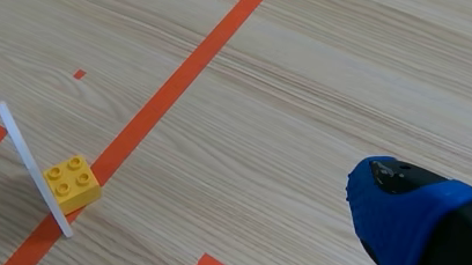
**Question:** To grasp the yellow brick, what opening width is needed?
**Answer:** 0.030 meters

